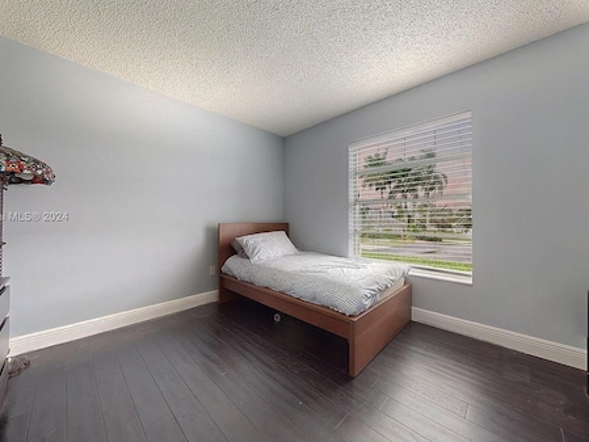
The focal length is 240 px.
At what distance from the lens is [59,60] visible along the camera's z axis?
2272mm

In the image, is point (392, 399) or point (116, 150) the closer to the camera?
point (392, 399)

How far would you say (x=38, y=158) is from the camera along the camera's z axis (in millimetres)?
2204

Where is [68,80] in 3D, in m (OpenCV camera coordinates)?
(-1.87, -1.20, 2.31)

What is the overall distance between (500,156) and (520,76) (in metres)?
0.63

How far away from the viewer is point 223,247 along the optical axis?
10.3 feet

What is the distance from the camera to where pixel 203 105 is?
2973 millimetres

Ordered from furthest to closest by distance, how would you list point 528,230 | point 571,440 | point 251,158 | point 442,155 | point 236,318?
point 251,158 → point 236,318 → point 442,155 → point 528,230 → point 571,440

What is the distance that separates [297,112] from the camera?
3020 mm

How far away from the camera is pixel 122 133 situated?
101 inches

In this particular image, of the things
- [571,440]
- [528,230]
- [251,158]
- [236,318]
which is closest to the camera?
[571,440]

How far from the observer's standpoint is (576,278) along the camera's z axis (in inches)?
59.3

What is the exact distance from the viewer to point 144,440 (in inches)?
50.1

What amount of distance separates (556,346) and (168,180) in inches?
146

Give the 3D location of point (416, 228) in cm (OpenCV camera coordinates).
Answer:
(132, 8, 246)

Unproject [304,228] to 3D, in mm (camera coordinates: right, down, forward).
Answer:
(208, 114, 3571)

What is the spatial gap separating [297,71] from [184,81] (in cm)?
112

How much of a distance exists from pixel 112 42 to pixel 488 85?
3.05 metres

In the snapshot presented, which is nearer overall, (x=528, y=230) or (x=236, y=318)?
(x=528, y=230)

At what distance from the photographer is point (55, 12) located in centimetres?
180

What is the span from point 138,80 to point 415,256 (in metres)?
3.27

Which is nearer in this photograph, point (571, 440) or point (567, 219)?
point (571, 440)

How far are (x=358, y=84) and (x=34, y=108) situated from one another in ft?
8.98
